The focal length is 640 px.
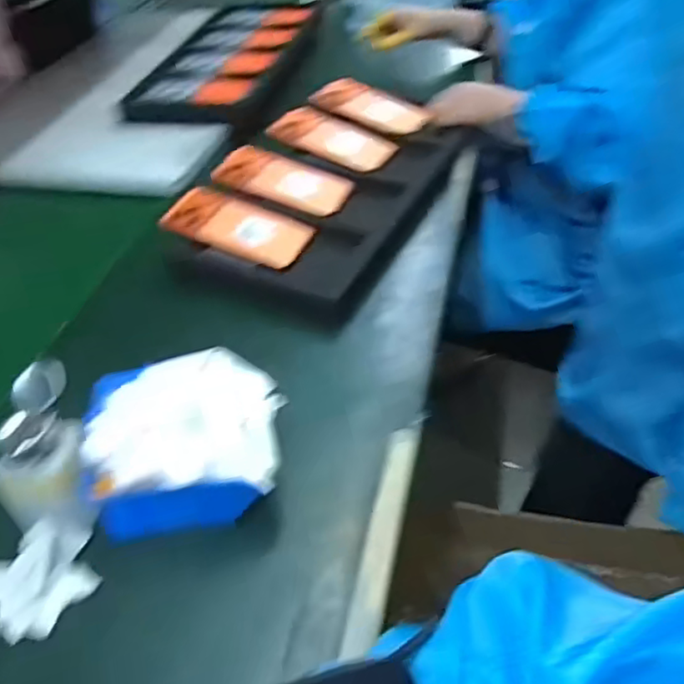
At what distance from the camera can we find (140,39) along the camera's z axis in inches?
51.24

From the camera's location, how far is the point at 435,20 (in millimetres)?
1030

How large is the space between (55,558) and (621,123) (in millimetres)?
703

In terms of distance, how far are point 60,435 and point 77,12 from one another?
1049 mm

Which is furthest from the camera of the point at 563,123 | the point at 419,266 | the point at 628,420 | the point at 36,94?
the point at 36,94

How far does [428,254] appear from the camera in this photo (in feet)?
2.32

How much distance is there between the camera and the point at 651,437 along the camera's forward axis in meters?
0.58

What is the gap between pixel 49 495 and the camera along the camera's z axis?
45.2 centimetres

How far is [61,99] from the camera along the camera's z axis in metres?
1.17

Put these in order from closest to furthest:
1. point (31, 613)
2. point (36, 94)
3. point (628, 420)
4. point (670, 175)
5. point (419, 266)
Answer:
1. point (31, 613)
2. point (670, 175)
3. point (628, 420)
4. point (419, 266)
5. point (36, 94)

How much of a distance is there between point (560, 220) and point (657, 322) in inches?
17.71

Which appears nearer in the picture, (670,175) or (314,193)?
(670,175)

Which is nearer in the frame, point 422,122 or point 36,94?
point 422,122

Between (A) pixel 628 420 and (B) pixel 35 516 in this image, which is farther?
(A) pixel 628 420

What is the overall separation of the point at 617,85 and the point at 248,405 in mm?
539

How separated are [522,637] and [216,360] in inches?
12.55

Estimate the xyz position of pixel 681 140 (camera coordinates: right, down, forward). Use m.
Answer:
(0.258, -0.153, 0.497)

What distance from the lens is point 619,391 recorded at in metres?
0.61

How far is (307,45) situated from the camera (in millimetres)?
1144

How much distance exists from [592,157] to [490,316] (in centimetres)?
31.4

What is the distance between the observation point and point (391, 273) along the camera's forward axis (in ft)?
2.24

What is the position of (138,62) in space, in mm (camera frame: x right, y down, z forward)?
(-410, -563, 1283)

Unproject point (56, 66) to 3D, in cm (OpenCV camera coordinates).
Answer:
(-52.6, -50.7, 116.5)
